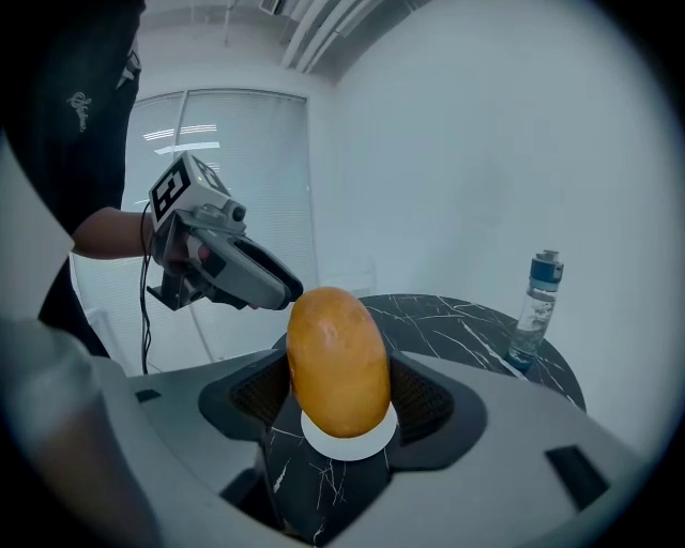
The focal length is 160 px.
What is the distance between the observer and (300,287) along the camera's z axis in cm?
18.9

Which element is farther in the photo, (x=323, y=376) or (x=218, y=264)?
(x=218, y=264)

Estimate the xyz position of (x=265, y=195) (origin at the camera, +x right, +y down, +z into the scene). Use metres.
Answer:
(-0.604, -0.599, 1.144)

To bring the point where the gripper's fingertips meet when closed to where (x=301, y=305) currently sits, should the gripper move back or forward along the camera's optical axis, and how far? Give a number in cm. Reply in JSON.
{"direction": "back", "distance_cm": 2.0}

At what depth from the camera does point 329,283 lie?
56.26 inches

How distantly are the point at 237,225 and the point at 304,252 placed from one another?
121.4 centimetres

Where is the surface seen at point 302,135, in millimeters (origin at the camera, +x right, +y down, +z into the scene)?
(-347, -1177, 1142)

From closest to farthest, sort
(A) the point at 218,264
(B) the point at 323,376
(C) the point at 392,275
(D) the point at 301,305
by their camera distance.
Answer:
(B) the point at 323,376 < (D) the point at 301,305 < (A) the point at 218,264 < (C) the point at 392,275

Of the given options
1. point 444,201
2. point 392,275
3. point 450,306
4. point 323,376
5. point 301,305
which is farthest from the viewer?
point 392,275

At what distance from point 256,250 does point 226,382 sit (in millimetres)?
169

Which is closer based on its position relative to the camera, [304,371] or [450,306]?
[304,371]

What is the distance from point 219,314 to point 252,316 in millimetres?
256

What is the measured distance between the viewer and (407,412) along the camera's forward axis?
6.2 centimetres

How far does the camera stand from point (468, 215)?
0.584 metres

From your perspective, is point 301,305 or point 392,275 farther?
point 392,275

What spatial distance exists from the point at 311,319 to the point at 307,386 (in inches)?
1.30

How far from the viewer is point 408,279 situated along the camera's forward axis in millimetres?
913

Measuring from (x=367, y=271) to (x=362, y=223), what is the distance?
1.150 ft

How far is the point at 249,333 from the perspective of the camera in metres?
1.203

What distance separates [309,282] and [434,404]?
1.427 metres

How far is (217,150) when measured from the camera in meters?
0.905

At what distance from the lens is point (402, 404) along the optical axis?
66 mm

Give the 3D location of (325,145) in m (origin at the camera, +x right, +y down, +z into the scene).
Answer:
(-0.147, -1.124, 1.227)

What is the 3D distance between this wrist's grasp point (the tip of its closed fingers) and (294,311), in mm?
41

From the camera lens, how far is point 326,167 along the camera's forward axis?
1266 mm

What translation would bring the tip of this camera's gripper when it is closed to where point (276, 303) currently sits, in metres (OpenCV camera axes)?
(-0.047, -0.026, 0.019)

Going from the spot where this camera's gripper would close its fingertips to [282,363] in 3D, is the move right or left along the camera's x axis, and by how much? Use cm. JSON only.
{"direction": "left", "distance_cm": 2.5}
